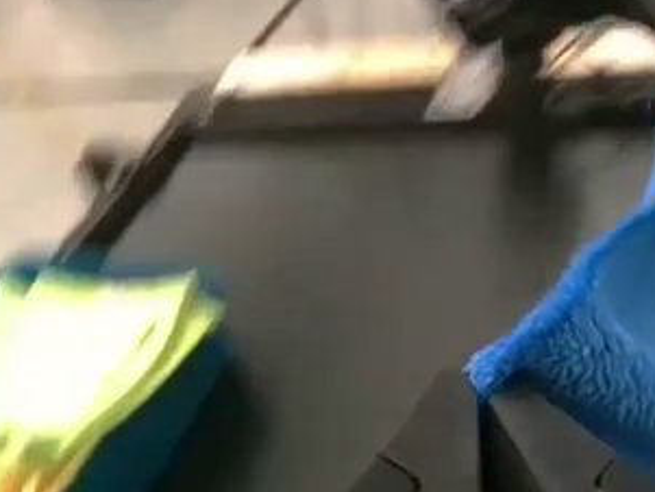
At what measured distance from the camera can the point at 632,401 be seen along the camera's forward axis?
101mm

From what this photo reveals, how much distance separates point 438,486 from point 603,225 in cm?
48.7

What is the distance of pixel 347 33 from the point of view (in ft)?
9.664

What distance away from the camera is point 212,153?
2.478 feet

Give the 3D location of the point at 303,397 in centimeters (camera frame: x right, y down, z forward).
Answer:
(-1.5, 10.0, 46.6)

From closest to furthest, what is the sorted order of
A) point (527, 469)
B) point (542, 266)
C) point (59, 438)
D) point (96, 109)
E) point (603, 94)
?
point (527, 469)
point (59, 438)
point (542, 266)
point (603, 94)
point (96, 109)

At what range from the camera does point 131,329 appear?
1.447 feet

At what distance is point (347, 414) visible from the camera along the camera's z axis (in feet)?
1.458

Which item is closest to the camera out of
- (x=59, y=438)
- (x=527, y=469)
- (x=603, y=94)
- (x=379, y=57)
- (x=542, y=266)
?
(x=527, y=469)

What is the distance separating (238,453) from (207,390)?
0.057 metres

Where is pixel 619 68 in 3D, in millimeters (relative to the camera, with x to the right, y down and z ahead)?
(275, -167, 643)

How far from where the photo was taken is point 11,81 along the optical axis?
3.560 meters

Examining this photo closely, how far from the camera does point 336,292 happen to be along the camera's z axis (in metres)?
0.537

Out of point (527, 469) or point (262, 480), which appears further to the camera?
point (262, 480)

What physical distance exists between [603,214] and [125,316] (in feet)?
1.145

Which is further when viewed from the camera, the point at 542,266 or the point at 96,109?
the point at 96,109

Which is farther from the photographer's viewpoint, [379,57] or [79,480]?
[379,57]

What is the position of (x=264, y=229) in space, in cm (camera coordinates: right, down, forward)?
(-5.3, -1.3, 62.6)

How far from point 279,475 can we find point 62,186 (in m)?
2.464

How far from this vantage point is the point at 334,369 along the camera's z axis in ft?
1.566

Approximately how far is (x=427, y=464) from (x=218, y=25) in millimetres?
3654

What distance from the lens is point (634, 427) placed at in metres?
0.103

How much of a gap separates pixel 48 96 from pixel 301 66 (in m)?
2.799
